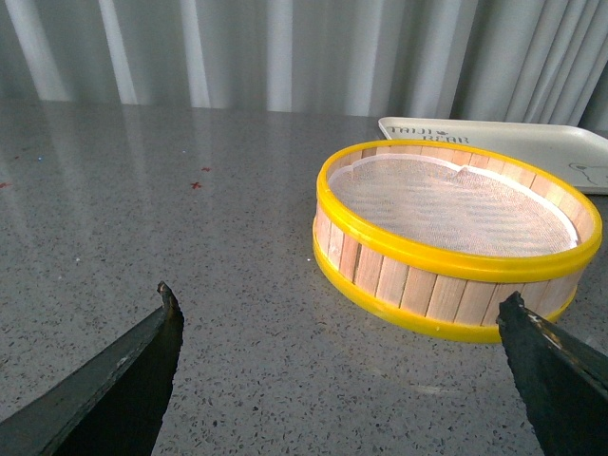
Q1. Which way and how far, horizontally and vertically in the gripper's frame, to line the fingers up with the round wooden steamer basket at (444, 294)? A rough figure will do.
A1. 8cm to the right and 8cm down

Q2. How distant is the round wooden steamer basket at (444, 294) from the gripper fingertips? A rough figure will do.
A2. 16cm

